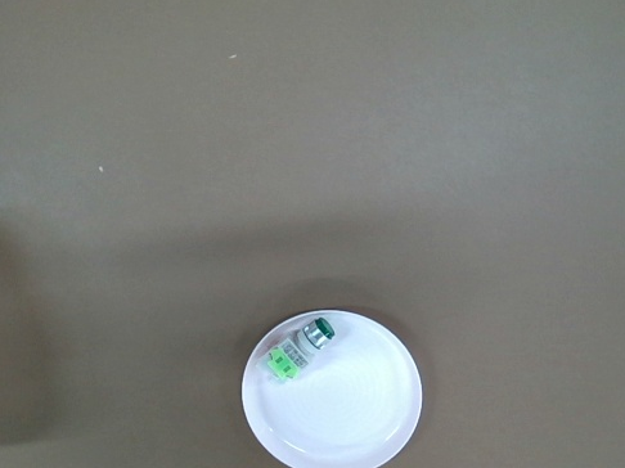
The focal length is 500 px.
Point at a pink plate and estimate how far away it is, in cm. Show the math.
Pixel: (350, 426)
Opposite edges: (241, 394), (422, 394)
Size in the image = 422 - 241 = 181 px
Actual size: about 18.6 cm
Depth = focal length * actual size / size in the image = 500 * 18.6 / 181 = 51.4 cm
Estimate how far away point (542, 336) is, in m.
0.498
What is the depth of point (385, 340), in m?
0.500
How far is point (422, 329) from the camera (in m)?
0.502
